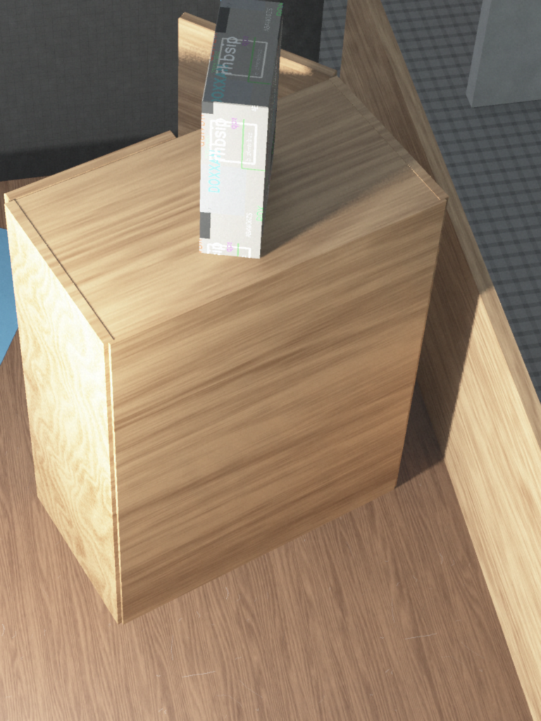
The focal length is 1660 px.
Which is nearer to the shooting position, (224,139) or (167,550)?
(224,139)

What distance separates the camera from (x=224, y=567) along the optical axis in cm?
207.4

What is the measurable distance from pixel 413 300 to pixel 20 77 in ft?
3.281

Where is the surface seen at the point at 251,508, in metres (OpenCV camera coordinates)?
(-0.023, 0.178, 2.005)

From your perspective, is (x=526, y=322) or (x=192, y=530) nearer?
(x=192, y=530)

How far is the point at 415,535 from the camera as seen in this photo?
7.013ft

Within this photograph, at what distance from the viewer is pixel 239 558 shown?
2.079 m

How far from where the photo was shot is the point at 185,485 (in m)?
1.883

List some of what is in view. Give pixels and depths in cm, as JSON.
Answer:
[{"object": "box", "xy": [239, 127], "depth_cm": 155.8}]

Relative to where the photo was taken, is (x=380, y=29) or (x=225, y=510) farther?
(x=380, y=29)

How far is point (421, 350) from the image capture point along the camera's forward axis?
7.390ft

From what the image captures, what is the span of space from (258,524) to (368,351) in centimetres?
28.8

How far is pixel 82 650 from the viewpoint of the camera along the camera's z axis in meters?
2.012

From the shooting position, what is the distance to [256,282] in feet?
5.503

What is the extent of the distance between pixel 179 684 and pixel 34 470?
33.2 centimetres

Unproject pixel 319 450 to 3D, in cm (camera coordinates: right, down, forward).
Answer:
(5.9, 10.8, 199.6)

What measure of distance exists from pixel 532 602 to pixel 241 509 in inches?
14.14

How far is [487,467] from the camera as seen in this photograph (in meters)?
2.025
